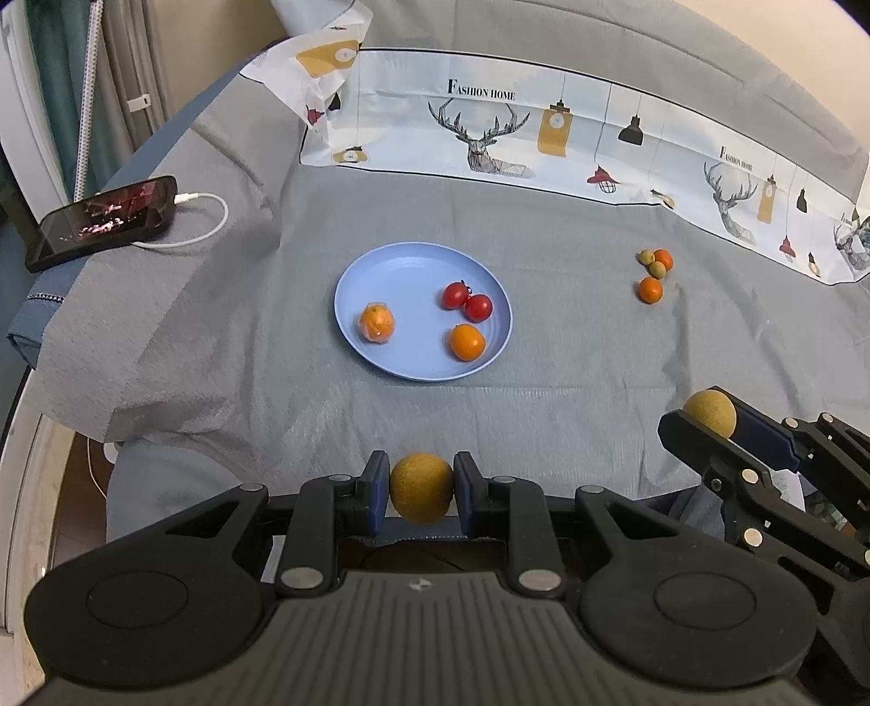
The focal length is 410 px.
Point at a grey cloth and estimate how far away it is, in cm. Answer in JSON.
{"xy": [216, 349], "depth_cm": 31.7}
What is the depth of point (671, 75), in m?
0.527
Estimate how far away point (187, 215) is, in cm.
29.3
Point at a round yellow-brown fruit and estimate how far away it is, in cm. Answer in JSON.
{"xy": [421, 479], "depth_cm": 13.2}
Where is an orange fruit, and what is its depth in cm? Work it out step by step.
Location: (466, 341)
Opposite edges: (453, 329), (479, 355)
Size in the image = sqrt((479 - 453)^2 + (355 - 329)^2) = 37 px
Actual size ≈ 3.8 cm
Distance = focal length * actual size / size in the image = 410 * 3.8 / 37 = 42.1 cm
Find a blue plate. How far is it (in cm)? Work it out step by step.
Location: (403, 275)
Opposite edges: (335, 311), (511, 311)
Size in the image = 511 - 335 = 176 px
Actual size ≈ 19.4 cm
Distance = focal length * actual size / size in the image = 410 * 19.4 / 176 = 45.2 cm
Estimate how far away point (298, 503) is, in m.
0.089
